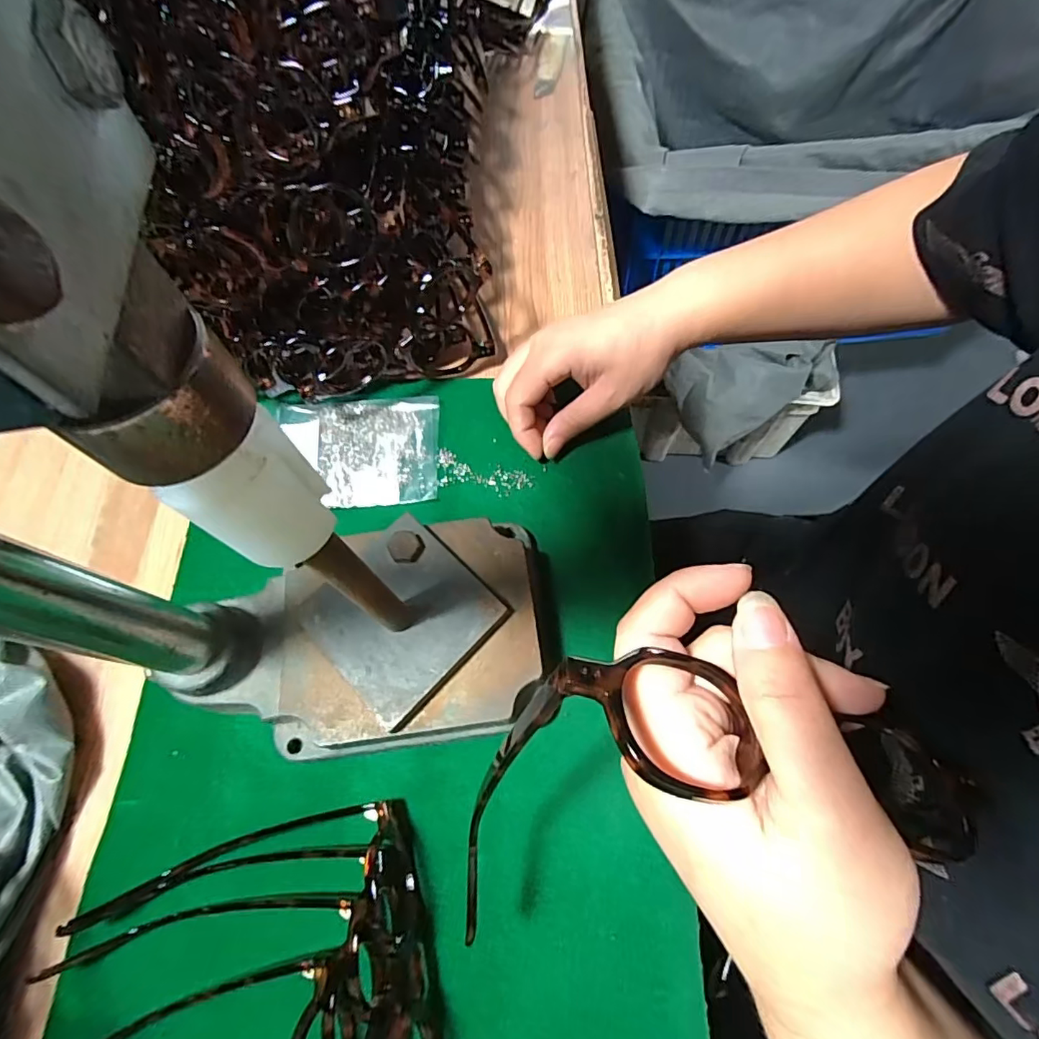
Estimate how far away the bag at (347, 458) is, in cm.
34.9
